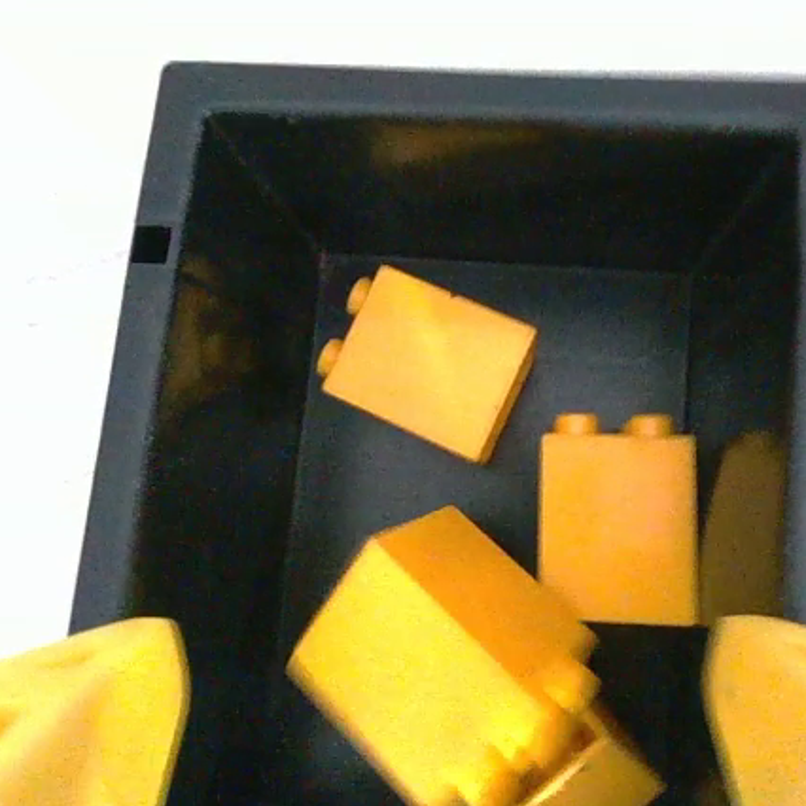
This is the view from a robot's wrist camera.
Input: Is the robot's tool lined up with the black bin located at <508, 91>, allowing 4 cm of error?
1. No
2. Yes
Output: 1
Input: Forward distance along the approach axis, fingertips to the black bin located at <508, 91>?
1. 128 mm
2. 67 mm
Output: 2
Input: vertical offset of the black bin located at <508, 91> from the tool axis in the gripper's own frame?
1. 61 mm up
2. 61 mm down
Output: 1
